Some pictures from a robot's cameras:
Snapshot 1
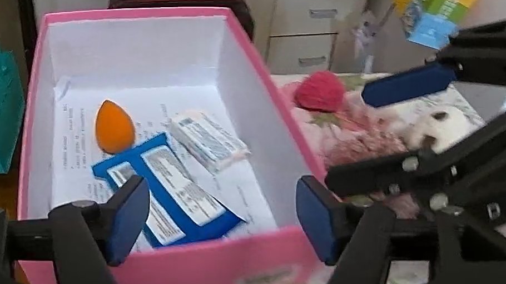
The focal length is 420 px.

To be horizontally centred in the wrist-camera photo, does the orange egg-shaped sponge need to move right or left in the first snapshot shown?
right
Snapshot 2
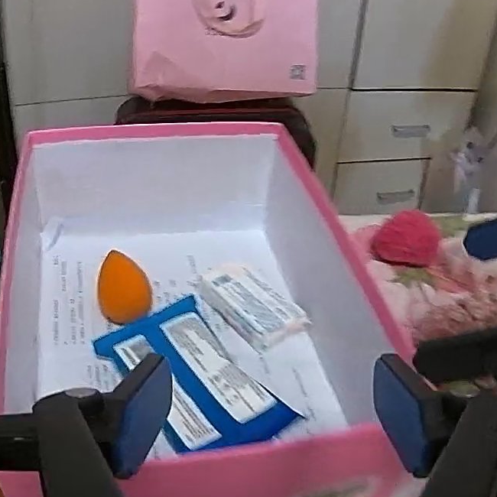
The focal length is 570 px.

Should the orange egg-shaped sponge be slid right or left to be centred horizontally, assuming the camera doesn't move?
right
